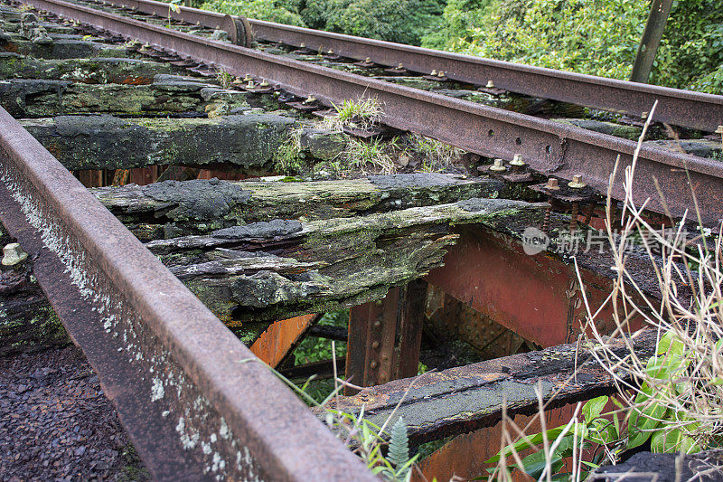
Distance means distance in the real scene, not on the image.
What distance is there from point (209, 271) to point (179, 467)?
3.28 ft

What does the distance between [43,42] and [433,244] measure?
6134mm

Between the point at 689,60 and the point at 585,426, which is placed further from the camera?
the point at 689,60

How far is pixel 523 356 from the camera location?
2176 mm

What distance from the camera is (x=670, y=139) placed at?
15.1 ft

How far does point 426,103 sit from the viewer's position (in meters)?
4.18

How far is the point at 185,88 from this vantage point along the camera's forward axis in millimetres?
5098

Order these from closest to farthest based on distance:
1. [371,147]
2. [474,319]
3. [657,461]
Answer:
[657,461]
[371,147]
[474,319]

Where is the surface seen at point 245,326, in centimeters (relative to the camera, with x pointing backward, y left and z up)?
(-212, 41, -30)

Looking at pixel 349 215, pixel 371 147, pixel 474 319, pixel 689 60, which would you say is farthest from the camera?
pixel 689 60

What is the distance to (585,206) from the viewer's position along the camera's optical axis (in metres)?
3.01

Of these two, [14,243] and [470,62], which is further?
[470,62]

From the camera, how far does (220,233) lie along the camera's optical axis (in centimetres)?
229

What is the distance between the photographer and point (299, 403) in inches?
37.6

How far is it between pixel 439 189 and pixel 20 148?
1820 mm

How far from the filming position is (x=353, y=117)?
4422 millimetres

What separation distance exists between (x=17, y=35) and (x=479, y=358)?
6191 millimetres

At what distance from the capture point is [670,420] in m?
1.62

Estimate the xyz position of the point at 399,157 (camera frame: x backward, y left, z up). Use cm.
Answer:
(-404, -25, 55)

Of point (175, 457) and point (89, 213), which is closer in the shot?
point (175, 457)

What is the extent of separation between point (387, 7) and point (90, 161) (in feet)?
65.1

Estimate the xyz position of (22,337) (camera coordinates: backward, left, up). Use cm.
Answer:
(-179, 100, -29)

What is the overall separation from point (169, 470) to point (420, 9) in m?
23.9
